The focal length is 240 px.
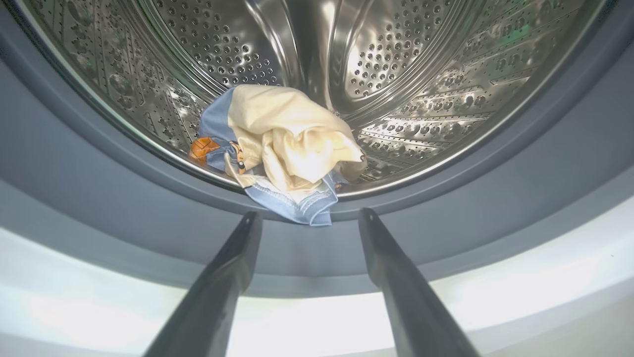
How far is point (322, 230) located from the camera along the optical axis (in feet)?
0.592
